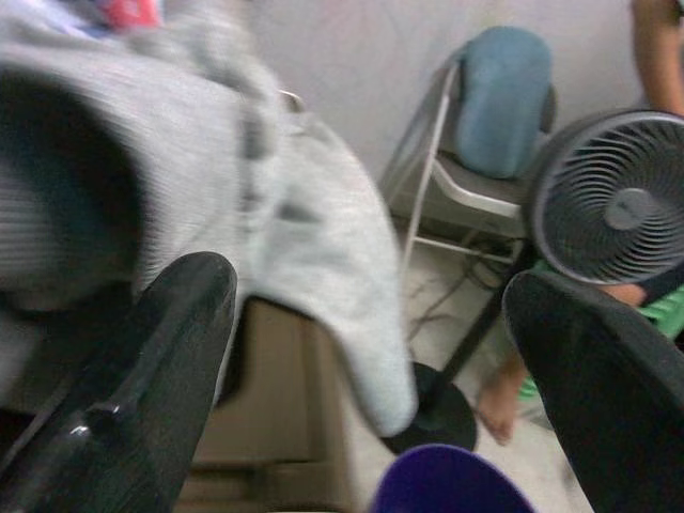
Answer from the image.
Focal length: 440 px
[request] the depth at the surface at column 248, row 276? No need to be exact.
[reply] 0.17 meters
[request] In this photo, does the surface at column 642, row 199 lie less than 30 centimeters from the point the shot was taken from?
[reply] nope
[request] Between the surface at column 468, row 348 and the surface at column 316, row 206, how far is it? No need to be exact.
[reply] 0.78 meters
